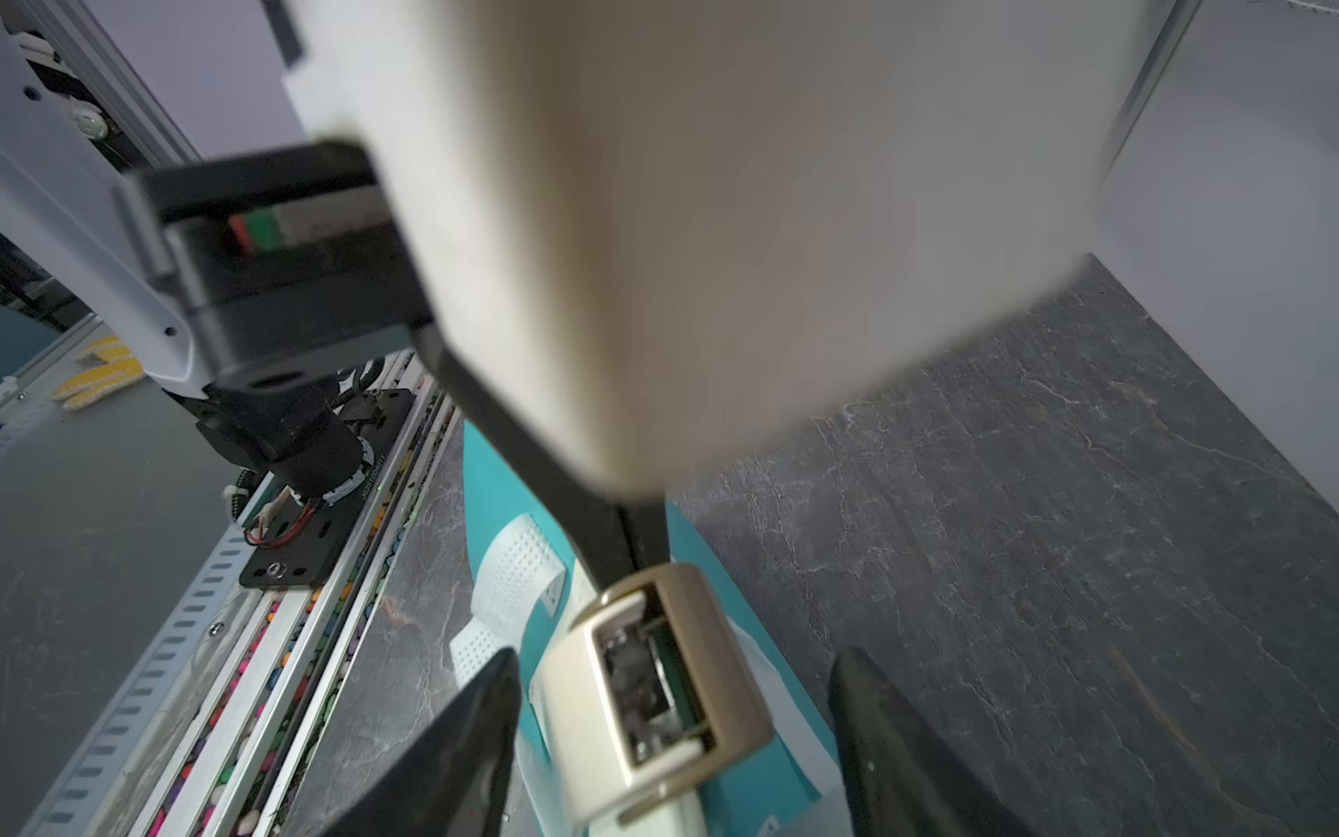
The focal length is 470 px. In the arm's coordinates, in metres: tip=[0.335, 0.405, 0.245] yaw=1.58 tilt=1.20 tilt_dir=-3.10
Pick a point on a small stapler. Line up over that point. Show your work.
Small stapler: at (653, 696)
Going straight down, the gripper lands at: (712, 795)
Gap right in the image: about -0.003 m
Gap up in the image: about -0.008 m (measured parallel to the ground, though from here the point appears above the landing spot)
Image right, in the arm's axes = (cos(yaw), sin(yaw)) = (cos(1.58), sin(1.58)) = (-0.009, 1.000)
Image up, in the arm's axes = (-sin(yaw), cos(yaw)) = (-1.000, -0.009)
Move = gap right * image right + gap up * image up = -0.003 * (-0.009, 1.000) + (-0.008) * (-1.000, -0.009) = (0.008, -0.003) m
New position = tip + move = (0.335, 0.405) + (0.008, -0.003) = (0.343, 0.402) m
Distance to move = sqrt(0.008^2 + (-0.003)^2) = 0.009 m
Lined up to begin with (within 0.02 m)? 0.009 < 0.02, so yes
